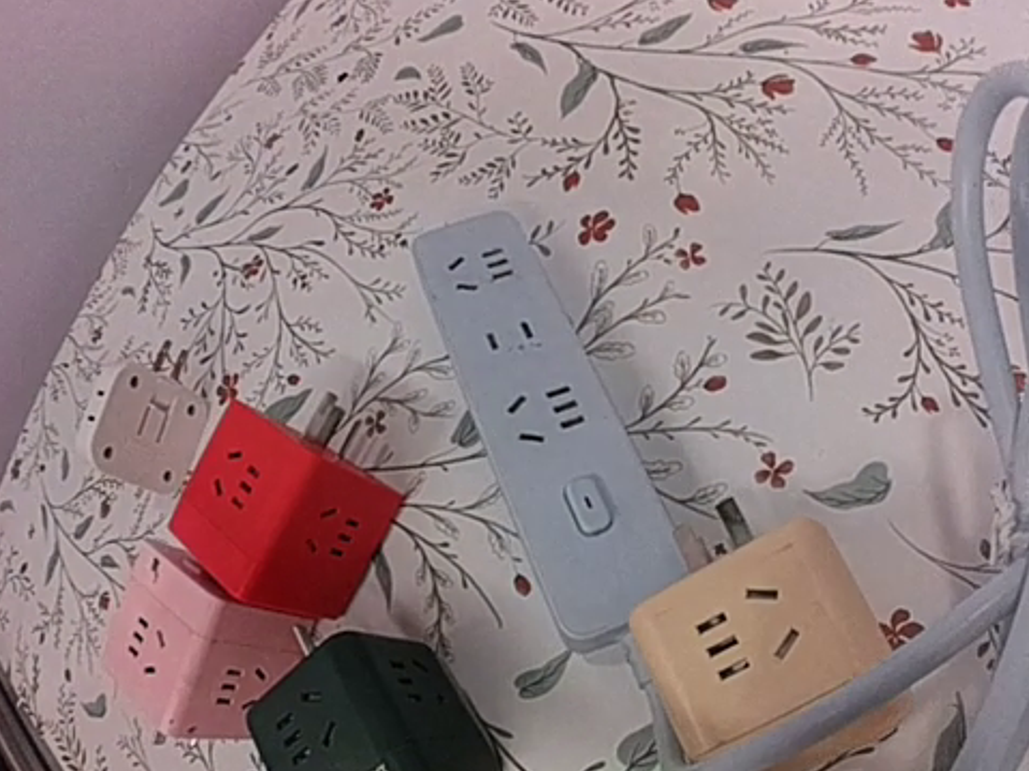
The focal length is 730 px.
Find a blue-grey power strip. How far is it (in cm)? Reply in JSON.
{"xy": [591, 518], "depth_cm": 21.5}
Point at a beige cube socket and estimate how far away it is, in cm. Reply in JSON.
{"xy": [755, 636], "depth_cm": 16.3}
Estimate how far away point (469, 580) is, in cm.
26.6
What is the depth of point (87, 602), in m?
0.348
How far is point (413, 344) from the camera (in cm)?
31.0
